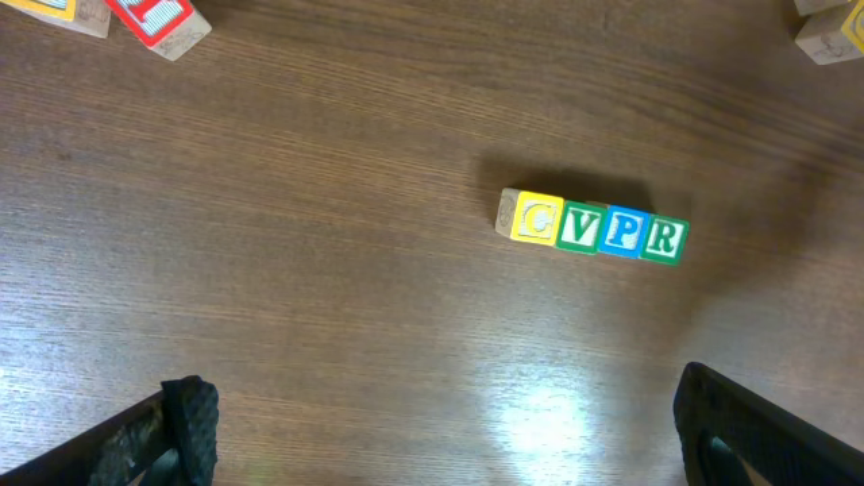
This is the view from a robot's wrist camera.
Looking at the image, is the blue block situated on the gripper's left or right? Right.
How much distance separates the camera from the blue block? Approx. 0.276 m.
